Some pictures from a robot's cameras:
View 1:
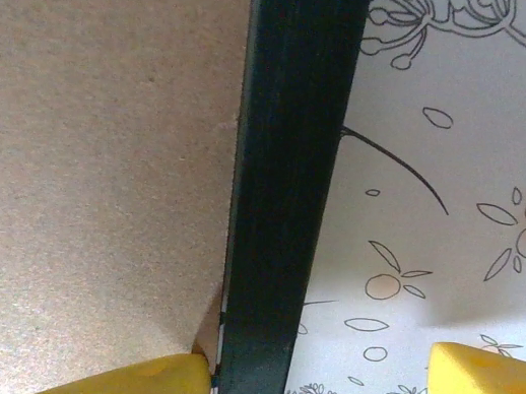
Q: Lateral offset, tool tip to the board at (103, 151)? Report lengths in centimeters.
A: 4.1 centimeters left
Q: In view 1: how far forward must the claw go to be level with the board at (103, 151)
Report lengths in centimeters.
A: around 0.5 centimeters
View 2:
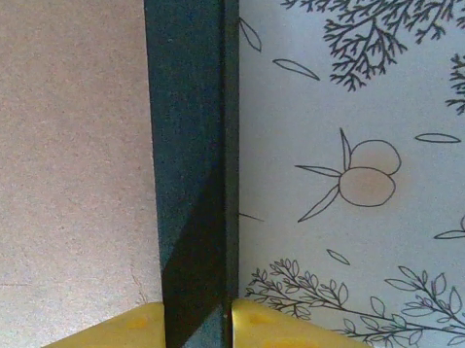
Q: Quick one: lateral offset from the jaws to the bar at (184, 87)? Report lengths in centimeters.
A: 0.3 centimeters left
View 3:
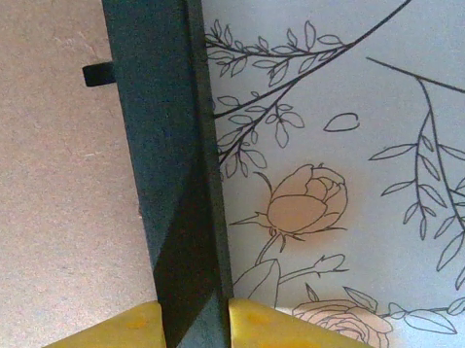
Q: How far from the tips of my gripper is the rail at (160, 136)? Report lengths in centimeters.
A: around 4.7 centimeters
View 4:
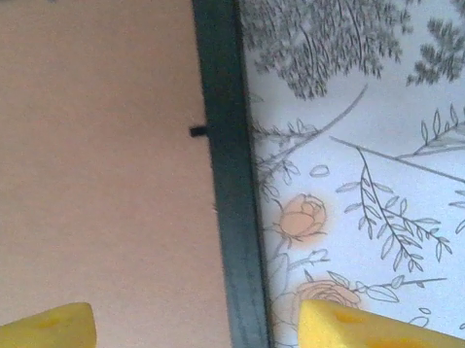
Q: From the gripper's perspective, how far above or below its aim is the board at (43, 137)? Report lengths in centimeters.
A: 1.4 centimeters up
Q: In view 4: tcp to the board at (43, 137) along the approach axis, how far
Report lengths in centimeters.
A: around 9.4 centimeters
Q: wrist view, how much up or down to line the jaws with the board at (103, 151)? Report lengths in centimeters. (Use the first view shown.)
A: 5.0 centimeters up
